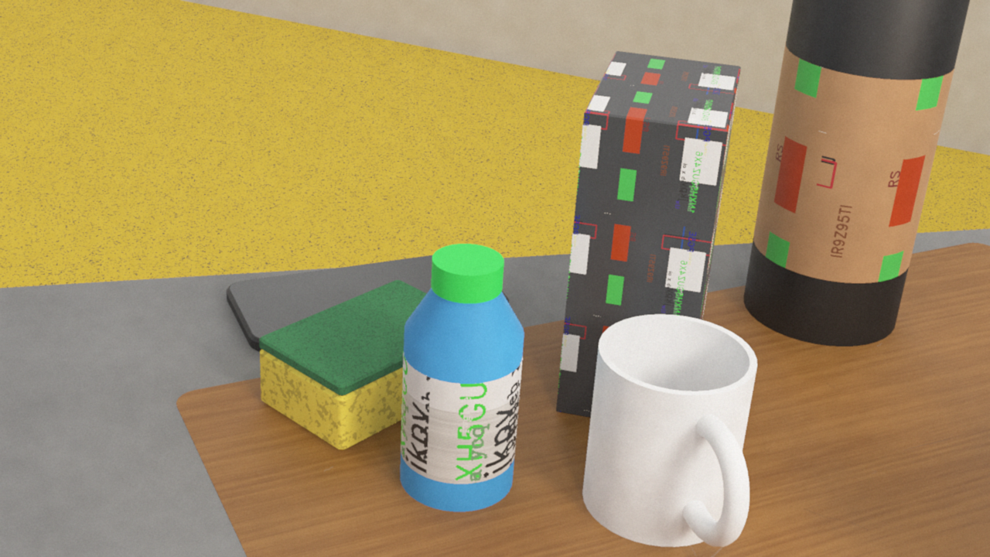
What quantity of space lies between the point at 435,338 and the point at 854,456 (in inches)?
8.87

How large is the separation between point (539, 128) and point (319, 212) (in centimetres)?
85.8

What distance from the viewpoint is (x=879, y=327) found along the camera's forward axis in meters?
0.716

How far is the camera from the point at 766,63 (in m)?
3.873

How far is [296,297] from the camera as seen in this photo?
0.711 meters

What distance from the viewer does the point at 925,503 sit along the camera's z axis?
587 millimetres

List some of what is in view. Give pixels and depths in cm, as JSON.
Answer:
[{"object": "sponge", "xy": [342, 365], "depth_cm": 59.4}, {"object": "mug", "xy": [670, 432], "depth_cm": 52.2}]

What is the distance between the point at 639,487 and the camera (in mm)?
538

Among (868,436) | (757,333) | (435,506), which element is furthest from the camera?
(757,333)

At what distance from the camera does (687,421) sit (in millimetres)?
519

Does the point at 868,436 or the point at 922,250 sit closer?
the point at 868,436

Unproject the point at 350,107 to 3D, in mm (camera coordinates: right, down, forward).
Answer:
(-423, -500, 3756)

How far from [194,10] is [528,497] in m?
4.260

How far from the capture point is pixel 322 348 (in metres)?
0.607

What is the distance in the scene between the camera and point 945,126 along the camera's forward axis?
12.242 feet

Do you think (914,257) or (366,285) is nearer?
(366,285)

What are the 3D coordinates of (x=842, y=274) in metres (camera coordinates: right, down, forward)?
(0.188, -0.002, 0.692)

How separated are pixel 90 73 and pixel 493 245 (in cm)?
161.8
